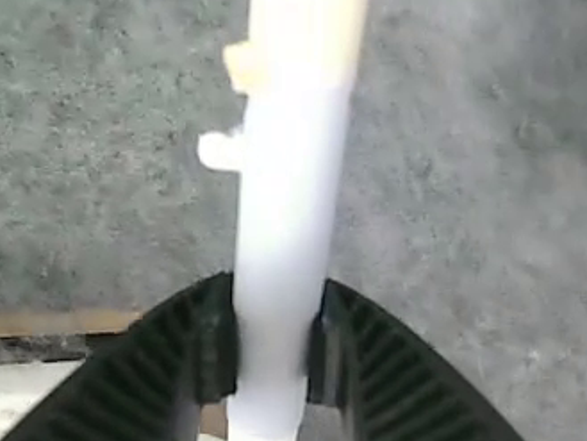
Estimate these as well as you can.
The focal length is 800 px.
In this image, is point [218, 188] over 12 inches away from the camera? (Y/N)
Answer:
N
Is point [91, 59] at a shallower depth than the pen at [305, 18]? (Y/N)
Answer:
N
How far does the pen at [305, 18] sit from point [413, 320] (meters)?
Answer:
About 0.155 meters.
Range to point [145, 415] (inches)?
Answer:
Roughly 3.9 inches from the viewpoint.
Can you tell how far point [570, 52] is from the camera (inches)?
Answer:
The camera is 7.4 inches from point [570, 52].
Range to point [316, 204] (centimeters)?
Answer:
10.7 centimeters from the camera.
